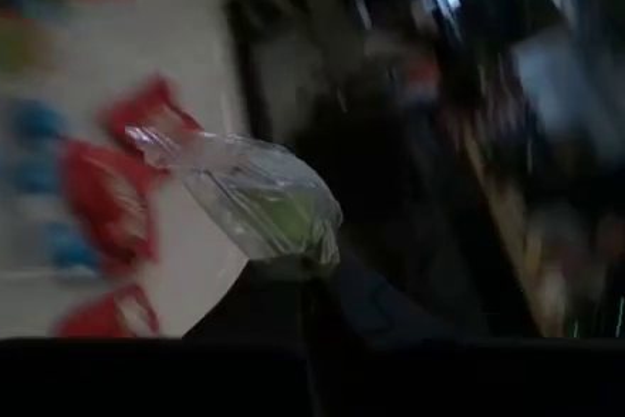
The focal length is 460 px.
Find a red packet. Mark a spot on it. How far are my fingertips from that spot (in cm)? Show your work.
Where the fingertips would meet: at (298, 241), depth ≈ 10.9 cm
Red packet: at (105, 175), depth ≈ 29.6 cm
Ahead = object depth − fingertip depth = 29.6 − 10.9 = 18.7 cm
Right of the fingertips ≈ -10.5 cm
Down from the fingertips ≈ -1.0 cm
Total distance = √(ahead² + right² + down²) = √(18.7² + (-10.5)² + (-1.0)²) = 21.5 cm
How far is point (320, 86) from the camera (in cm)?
283.7
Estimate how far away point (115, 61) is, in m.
0.367
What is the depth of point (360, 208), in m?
2.374
